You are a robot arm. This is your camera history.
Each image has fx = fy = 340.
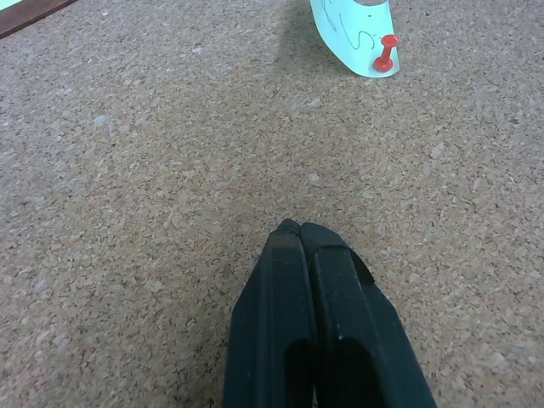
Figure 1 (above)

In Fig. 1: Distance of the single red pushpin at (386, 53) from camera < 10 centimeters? no
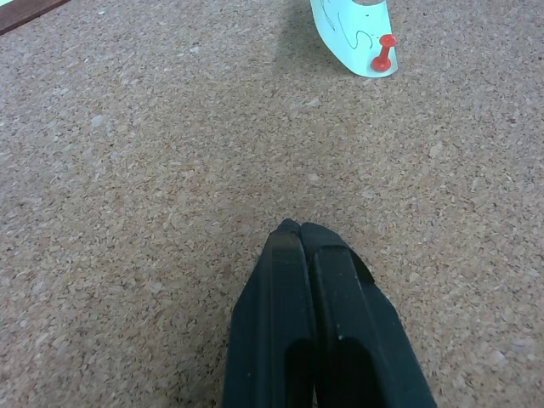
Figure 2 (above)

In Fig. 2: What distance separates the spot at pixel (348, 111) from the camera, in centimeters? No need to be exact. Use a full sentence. From where the picture was taken, the spot at pixel (348, 111) is about 13 centimeters away.
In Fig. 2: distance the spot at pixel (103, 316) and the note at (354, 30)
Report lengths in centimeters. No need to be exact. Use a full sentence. A string stretched from the spot at pixel (103, 316) to the note at (354, 30) would measure 15 centimeters.
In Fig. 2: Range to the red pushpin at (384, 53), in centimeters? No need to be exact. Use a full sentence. The range from the camera to the red pushpin at (384, 53) is 14 centimeters.
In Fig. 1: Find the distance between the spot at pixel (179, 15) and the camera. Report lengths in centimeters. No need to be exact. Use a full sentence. The spot at pixel (179, 15) lies at roughly 17 centimeters from the camera.
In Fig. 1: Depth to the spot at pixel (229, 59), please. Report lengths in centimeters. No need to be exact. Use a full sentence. The camera is separated from the spot at pixel (229, 59) by 15 centimeters.
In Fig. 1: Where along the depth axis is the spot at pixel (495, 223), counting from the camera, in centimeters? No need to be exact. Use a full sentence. Looking through the camera, the spot at pixel (495, 223) is about 11 centimeters away.
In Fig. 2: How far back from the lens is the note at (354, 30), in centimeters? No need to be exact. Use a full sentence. The estimated depth of the note at (354, 30) from the camera is 15 centimeters.
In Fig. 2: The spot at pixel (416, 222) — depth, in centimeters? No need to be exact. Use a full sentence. The depth of the spot at pixel (416, 222) is 11 centimeters.
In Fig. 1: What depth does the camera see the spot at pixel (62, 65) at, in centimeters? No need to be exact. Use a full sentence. In camera coordinates, the spot at pixel (62, 65) has a depth of 15 centimeters.
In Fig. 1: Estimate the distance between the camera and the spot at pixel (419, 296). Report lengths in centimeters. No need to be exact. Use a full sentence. Along the camera's viewing axis, the spot at pixel (419, 296) is 10 centimeters out.
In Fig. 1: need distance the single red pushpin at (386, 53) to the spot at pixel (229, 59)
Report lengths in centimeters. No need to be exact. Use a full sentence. The actual distance between the single red pushpin at (386, 53) and the spot at pixel (229, 59) is close to 7 centimeters.
